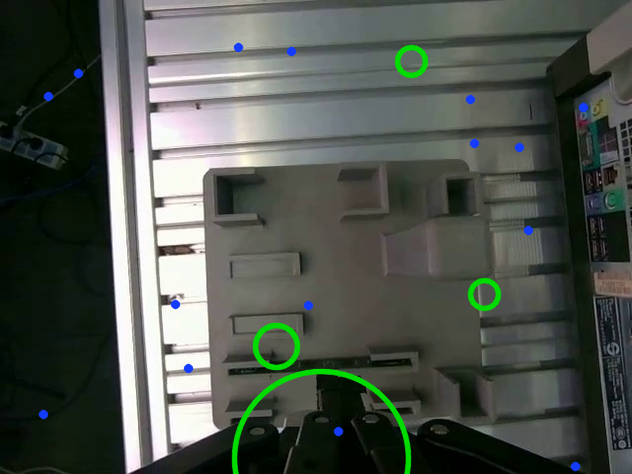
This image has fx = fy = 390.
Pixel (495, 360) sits 12.7in from the camera.
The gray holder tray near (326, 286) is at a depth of 12.3in.
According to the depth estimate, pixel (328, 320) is 12.2in from the camera.
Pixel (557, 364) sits 12.7in from the camera.
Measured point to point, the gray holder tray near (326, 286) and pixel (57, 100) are 48.4in apart.
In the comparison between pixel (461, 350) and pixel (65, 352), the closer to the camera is pixel (461, 350).
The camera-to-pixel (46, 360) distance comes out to 43.9in.
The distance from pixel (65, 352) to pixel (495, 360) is 47.1in.
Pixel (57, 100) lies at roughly 45.3in from the camera.
